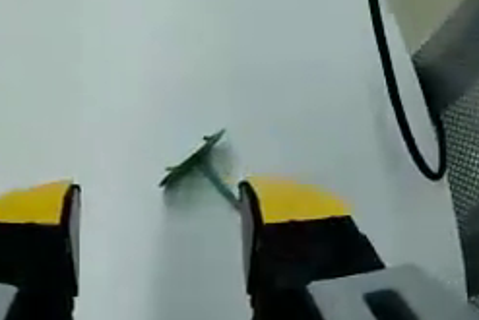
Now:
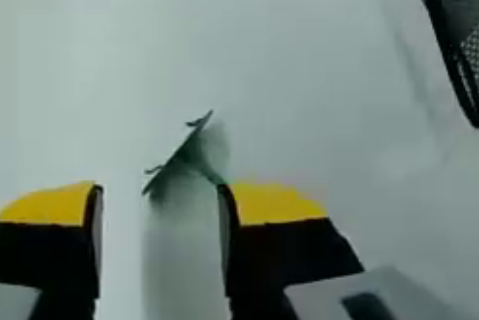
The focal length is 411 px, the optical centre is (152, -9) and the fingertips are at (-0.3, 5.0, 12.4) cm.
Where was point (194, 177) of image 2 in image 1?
[205, 182]
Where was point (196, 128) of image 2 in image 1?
[210, 142]
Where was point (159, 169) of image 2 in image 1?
[174, 170]
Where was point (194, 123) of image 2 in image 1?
[209, 137]
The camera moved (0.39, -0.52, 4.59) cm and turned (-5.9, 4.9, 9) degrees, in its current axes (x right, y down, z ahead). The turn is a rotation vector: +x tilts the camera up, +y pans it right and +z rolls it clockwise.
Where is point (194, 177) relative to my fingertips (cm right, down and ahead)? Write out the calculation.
In image 1: (205, 182)
Lens distortion: significant, but it mostly cancels in the depth
With the camera's turn undone = (205, 182) rotated by (5.9, -4.9, -9) degrees = (193, 124)
Disparity in y = 124 - 177 = -53 px
Pixels from centre = 124 - (-9) = 133 px
Depth = (focal length × move down - pixels from centre × move ahead) / disparity = (411 × (-0.52) - 133 × 4.59) / (-53) = (-213.72 - 610.47) / (-53) = -824.19 / (-53) = 15.6 cm
Right of the camera ≈ 1.7 cm
Down from the camera ≈ 7.6 cm
From the fingertips = (right, down, depth) - fingertips = (1.7, 7.6, 15.6) - (-0.3, 5.0, 12.4) = (2.0, 2.6, 3.2) cm
Between the fingers? no
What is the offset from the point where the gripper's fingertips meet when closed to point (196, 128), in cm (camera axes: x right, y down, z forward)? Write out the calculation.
In image 1: (210, 142)
Lens distortion: small
With the camera's turn undone = (210, 142) rotated by (5.9, -4.9, -9) degrees = (192, 87)
Disparity in y = 87 - 128 = -41 px
Pixels from centre = 87 - (-9) = 96 px
Depth = (focal length × move down - pixels from centre × move ahead) / disparity = (411 × (-0.52) - 96 × 4.59) / (-41) = (-213.72 - 440.64) / (-41) = -654.36 / (-41) = 16.0 cm
Right of the camera ≈ 1.8 cm
Down from the camera ≈ 5.6 cm
From the fingertips = (right, down, depth) - fingertips = (1.8, 5.6, 16.0) - (-0.3, 5.0, 12.4) = (2.1, 0.6, 3.6) cm
Between the fingers? no
